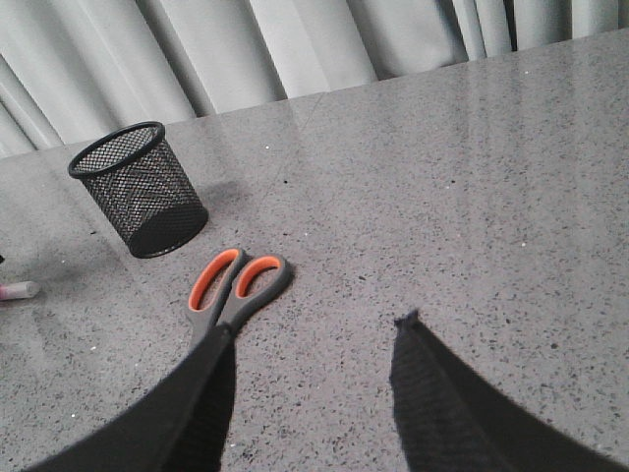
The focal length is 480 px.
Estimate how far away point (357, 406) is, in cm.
25.6
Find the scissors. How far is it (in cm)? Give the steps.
Pixel: (232, 305)
Edge pixels: (192, 327), (268, 254)
Apparent size = √((268 - 192)² + (327 - 254)²) = 105 px
True size ≈ 7.6 cm
Distance from the camera = focal length × true size / apparent size = 480 × 7.6 / 105 = 34.7 cm
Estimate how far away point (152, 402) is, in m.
0.079
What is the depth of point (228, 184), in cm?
51.8
